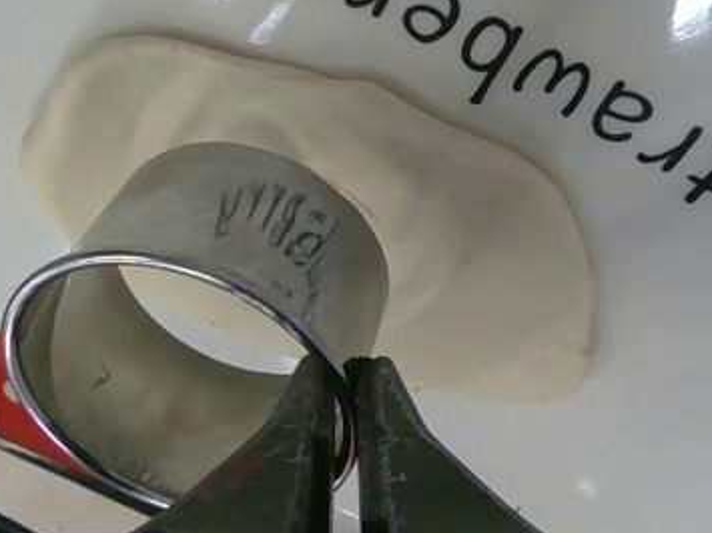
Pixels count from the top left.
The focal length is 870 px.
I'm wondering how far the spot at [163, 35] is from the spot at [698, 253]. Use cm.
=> 11.1 centimeters.
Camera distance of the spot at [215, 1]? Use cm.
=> 15.7 centimeters.
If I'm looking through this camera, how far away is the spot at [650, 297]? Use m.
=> 0.175 meters.
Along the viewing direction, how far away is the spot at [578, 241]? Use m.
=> 0.168 meters.
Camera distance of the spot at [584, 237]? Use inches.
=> 6.7 inches.
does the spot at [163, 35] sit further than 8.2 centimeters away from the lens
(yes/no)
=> Yes.
